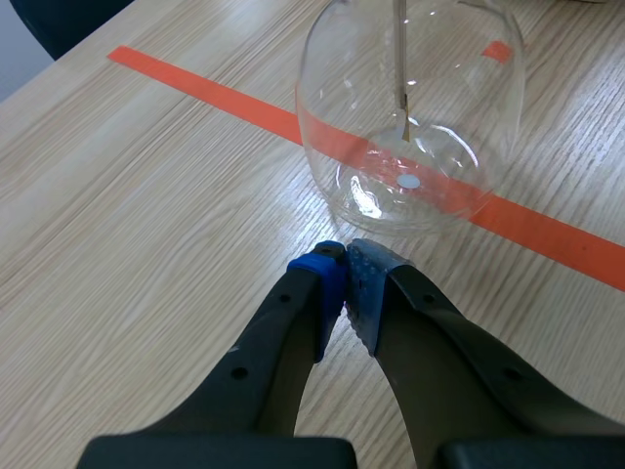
**Question:** farther from camera: pixel (441, 44) than pixel (1, 166)? (Y/N)
**Answer:** N

**Question:** what depth is pixel (332, 16) at
Round it.
**Answer:** About 30 cm.

**Question:** What's the depth to pixel (9, 290)? Round it.
**Answer:** 24 cm, roughly.

